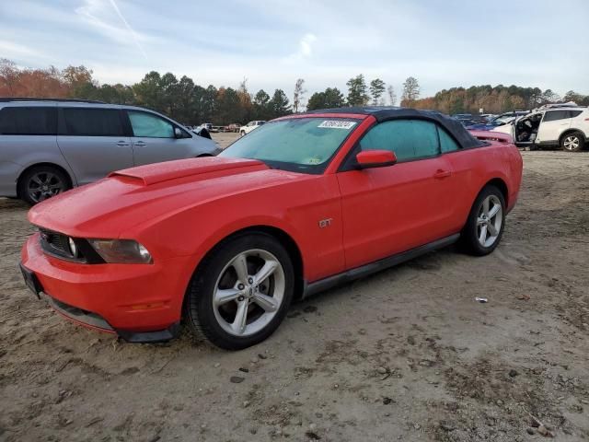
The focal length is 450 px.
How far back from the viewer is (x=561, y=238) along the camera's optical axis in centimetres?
509

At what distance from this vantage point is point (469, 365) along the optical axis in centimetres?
254

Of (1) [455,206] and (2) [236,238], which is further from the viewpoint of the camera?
(1) [455,206]

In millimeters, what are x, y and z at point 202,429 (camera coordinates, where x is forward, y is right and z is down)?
(2086, -426, 971)

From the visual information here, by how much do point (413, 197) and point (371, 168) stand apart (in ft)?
1.70

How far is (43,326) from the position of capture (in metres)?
3.08

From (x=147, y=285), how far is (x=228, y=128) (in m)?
76.4

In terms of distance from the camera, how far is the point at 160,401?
90.1 inches

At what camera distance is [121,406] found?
226 centimetres

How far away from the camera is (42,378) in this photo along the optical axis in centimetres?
250

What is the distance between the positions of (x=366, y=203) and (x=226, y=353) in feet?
4.68

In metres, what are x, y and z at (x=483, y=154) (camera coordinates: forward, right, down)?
(4.35, 1.84, -0.65)

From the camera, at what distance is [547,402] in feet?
7.23

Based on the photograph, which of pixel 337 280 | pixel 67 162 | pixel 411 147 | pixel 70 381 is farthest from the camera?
pixel 67 162

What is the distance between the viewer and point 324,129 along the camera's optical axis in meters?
3.56

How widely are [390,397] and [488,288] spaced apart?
1.80 metres

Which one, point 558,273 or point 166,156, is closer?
point 558,273

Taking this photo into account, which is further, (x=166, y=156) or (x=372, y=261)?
(x=166, y=156)

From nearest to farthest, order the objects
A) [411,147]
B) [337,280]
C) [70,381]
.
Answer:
[70,381] < [337,280] < [411,147]

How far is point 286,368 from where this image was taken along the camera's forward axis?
257cm

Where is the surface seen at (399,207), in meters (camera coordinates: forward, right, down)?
(3.52, 0.83, -0.10)

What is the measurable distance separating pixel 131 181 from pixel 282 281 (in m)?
1.21

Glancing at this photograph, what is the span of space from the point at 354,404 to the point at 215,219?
121cm
